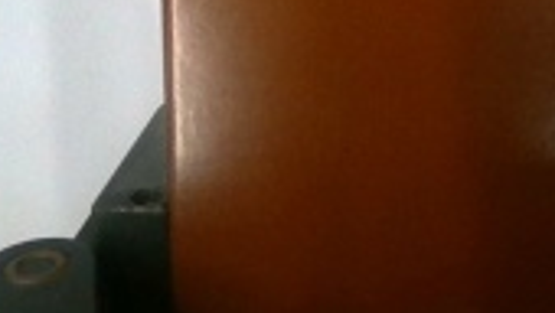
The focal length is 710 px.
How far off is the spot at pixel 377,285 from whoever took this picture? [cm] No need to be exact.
7
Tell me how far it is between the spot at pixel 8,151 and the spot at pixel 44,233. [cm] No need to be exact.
3
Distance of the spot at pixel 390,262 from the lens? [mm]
73
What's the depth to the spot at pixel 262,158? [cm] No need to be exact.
7
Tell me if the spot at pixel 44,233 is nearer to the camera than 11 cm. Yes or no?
No.
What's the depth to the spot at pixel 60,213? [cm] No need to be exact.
24
